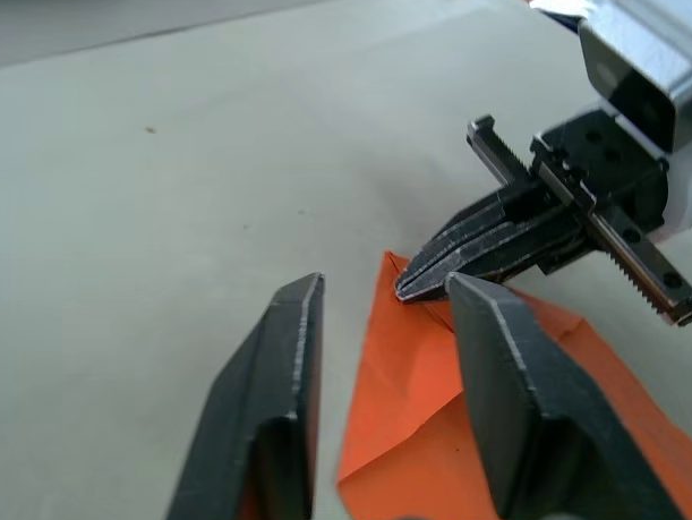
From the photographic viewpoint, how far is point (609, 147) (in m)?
0.157

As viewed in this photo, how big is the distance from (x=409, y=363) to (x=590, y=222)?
0.082 meters

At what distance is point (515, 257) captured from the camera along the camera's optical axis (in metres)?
0.161

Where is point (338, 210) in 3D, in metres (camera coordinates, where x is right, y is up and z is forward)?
(-0.004, 0.023, 0.209)

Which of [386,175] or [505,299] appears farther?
[386,175]

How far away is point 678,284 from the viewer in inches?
5.46

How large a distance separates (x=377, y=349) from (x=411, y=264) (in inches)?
1.38

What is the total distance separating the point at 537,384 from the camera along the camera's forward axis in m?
0.062

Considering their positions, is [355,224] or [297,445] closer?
[297,445]

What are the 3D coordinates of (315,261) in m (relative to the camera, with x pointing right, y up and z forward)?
(-0.013, -0.001, 0.187)

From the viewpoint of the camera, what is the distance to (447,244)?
0.554 ft

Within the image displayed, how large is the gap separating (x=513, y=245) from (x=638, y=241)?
0.040m

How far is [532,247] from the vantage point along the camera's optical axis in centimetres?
16.2

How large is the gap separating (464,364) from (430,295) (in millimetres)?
85

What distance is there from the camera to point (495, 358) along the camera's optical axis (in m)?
0.071

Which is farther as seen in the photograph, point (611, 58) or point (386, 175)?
point (386, 175)

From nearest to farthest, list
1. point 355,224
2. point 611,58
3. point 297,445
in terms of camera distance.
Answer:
point 297,445 → point 611,58 → point 355,224

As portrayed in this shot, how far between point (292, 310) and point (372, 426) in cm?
8.5

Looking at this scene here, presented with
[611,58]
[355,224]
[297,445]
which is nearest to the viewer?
[297,445]

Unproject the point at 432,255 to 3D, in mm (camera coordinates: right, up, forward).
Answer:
(33, 2, 170)

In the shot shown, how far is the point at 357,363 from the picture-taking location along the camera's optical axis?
160 mm

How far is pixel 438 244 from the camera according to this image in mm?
170
